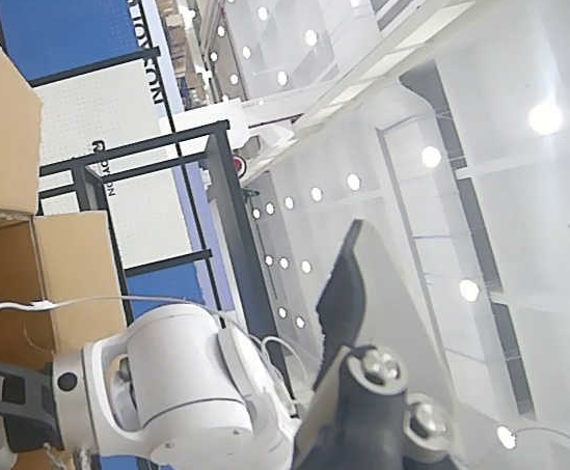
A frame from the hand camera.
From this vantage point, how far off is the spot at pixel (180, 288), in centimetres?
~304.4 cm
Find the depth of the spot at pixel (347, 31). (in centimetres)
~535.2 cm
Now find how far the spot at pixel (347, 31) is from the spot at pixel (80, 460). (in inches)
~218.2 in
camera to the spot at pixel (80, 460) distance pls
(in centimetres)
~32.2 cm
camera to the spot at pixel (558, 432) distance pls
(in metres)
~5.184 m
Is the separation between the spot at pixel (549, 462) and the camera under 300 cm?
nope
